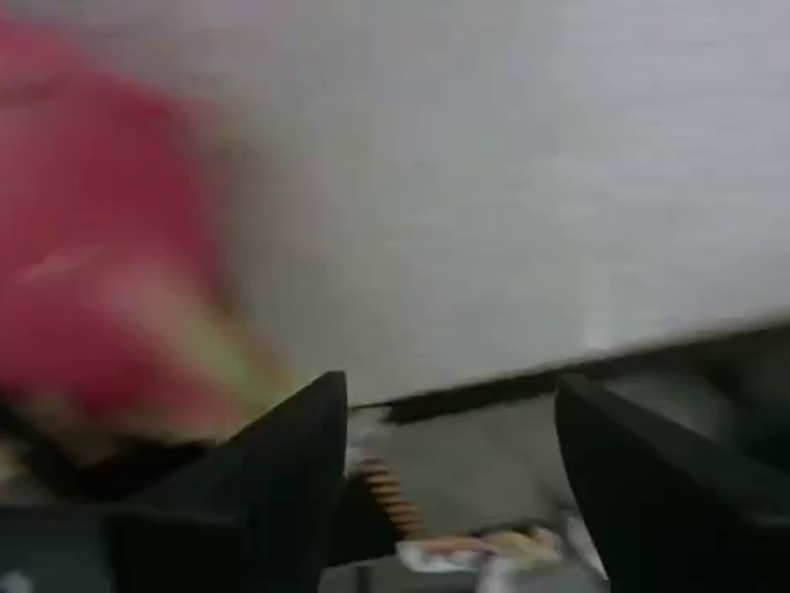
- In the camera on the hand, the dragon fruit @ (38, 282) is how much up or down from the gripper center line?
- 1.5 cm up
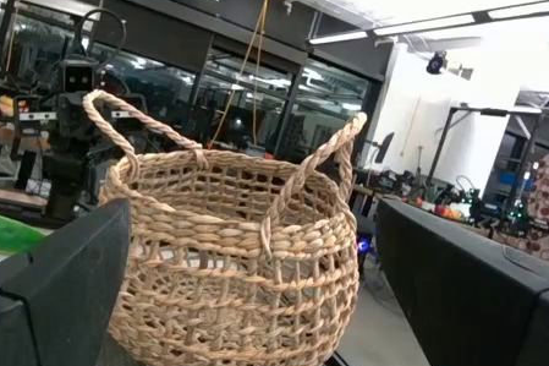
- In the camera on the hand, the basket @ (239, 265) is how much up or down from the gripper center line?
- 13.3 cm down
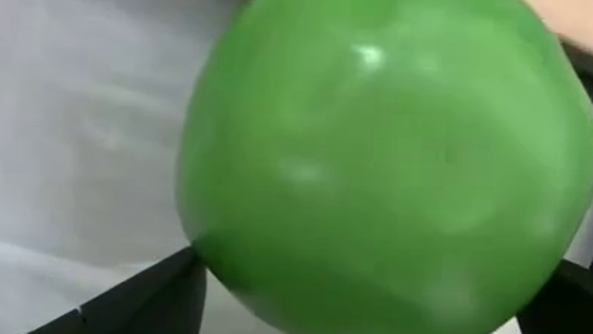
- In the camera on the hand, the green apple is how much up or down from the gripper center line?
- 3.6 cm up
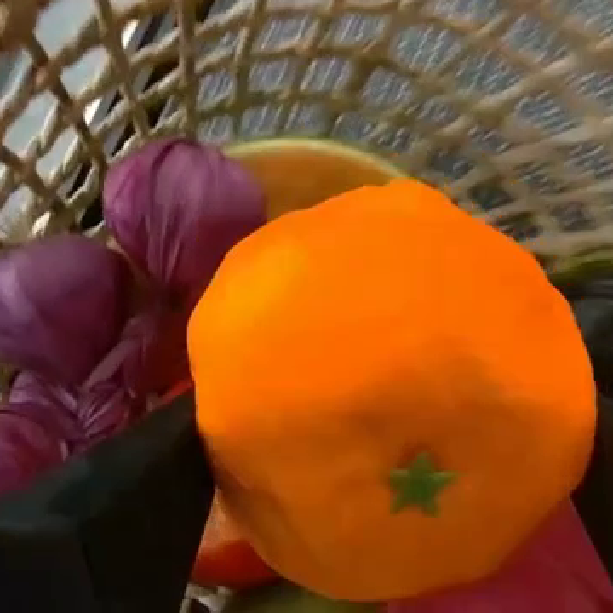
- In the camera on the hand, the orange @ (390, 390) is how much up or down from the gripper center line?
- 1.9 cm up
